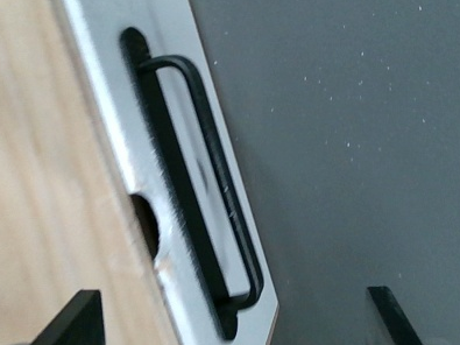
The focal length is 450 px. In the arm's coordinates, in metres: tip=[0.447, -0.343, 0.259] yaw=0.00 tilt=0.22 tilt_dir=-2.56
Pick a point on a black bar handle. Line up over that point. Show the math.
Black bar handle: pixel (221, 168)
Where the gripper would land: (307, 153)
Offset right in the image ~ -0.035 m
Offset up in the image ~ 0.027 m (measured parallel to the ground, though from here the point appears below the landing spot)
Image right, in the arm's axes = (cos(yaw), sin(yaw)) = (cos(0.00), sin(0.00)) = (1.000, 0.000)
Image up, in the arm's axes = (-sin(yaw), cos(yaw)) = (0.000, 1.000)
Move = offset right * image right + offset up * image up = -0.035 * (1.000, 0.000) + 0.027 * (0.000, 1.000) = (-0.035, 0.027) m
New position = tip + move = (0.447, -0.343) + (-0.035, 0.027) = (0.412, -0.316) m
Distance to move = sqrt((-0.035)**2 + 0.027**2) = 0.044 m
Lined up before moving (within 0.02 m)? 0.044 >= 0.02, so no
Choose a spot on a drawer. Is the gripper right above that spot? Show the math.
Drawer: pixel (111, 37)
Where the gripper would land: (307, 153)
Offset right in the image ~ -0.091 m
Offset up in the image ~ 0.103 m
Image right, in the arm's axes = (cos(yaw), sin(yaw)) = (cos(0.00), sin(0.00)) = (1.000, 0.000)
Image up, in the arm's axes = (-sin(yaw), cos(yaw)) = (0.000, 1.000)
Move = offset right * image right + offset up * image up = -0.091 * (1.000, 0.000) + 0.103 * (0.000, 1.000) = (-0.091, 0.103) m
New position = tip + move = (0.447, -0.343) + (-0.091, 0.103) = (0.356, -0.240) m
Distance to move = sqrt((-0.091)**2 + 0.103**2) = 0.137 m
Lined up (within 0.02 m)? 0.137 >= 0.02, so no
